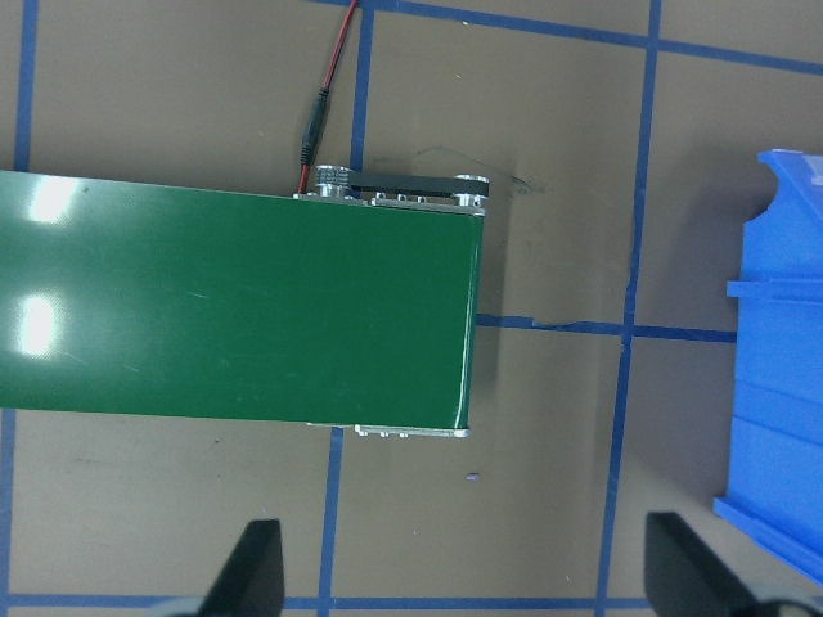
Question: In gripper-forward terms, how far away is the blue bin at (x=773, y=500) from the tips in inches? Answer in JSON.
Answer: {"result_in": 11.6}

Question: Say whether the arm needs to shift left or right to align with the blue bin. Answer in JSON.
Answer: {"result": "right"}

